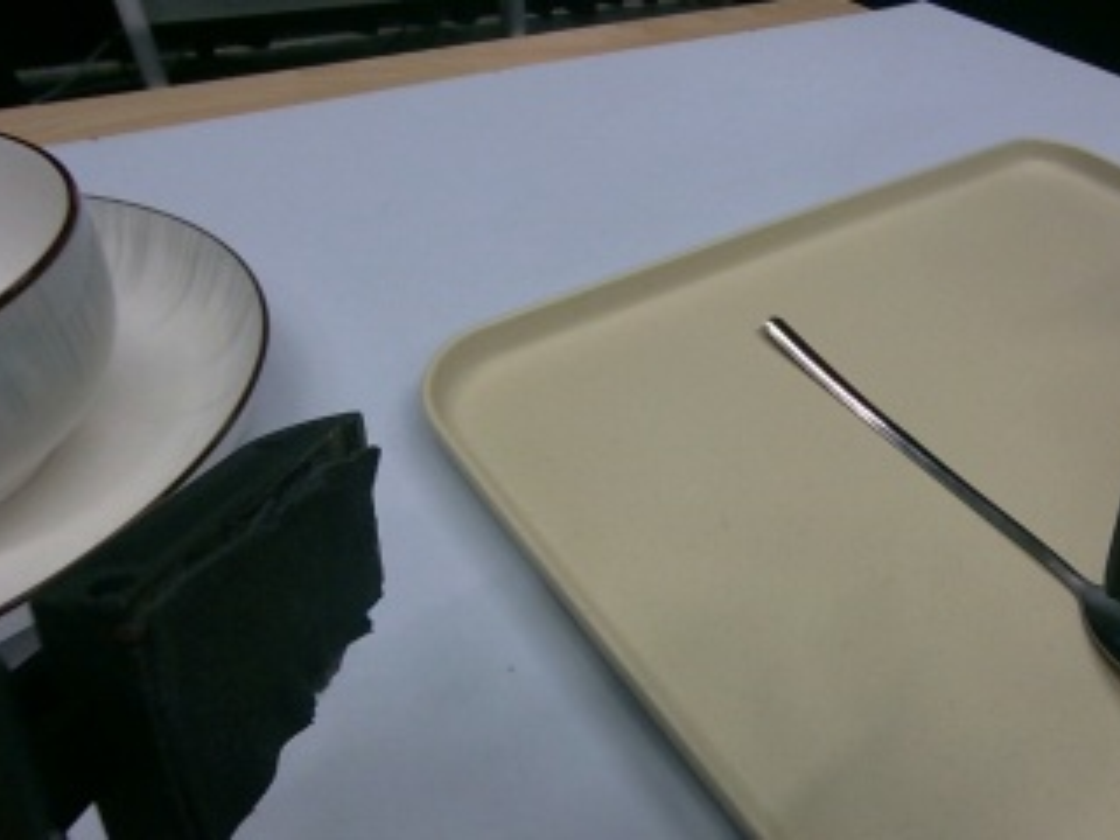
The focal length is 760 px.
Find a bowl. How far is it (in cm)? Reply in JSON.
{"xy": [26, 327], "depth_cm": 15.4}
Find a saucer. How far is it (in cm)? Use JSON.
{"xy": [159, 425], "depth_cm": 19.9}
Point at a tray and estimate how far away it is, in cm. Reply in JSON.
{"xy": [845, 642], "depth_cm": 19.2}
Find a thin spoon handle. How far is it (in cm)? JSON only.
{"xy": [789, 341], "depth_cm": 27.8}
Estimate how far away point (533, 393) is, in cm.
24.4
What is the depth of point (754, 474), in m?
0.230
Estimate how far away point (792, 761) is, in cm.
16.9
